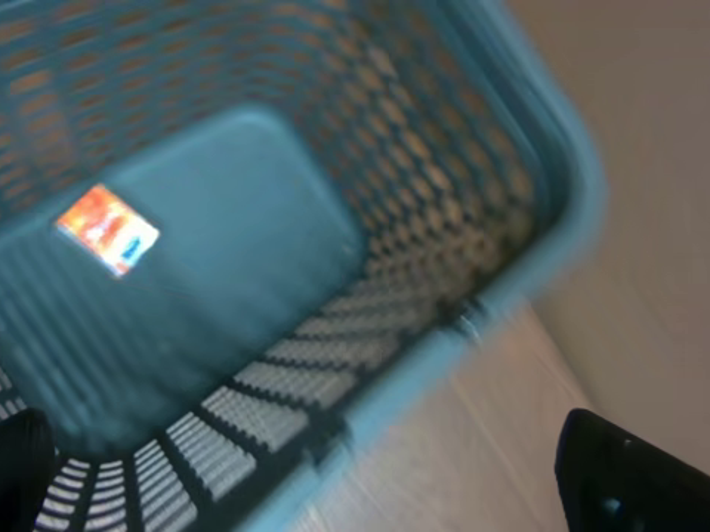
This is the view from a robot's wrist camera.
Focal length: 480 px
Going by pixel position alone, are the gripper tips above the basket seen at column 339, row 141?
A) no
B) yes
A) no

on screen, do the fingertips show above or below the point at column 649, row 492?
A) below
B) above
B) above

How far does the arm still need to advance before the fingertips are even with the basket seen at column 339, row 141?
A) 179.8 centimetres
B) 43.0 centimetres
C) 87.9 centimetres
B) 43.0 centimetres

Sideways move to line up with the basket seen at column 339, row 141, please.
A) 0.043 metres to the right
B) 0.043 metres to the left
A) 0.043 metres to the right

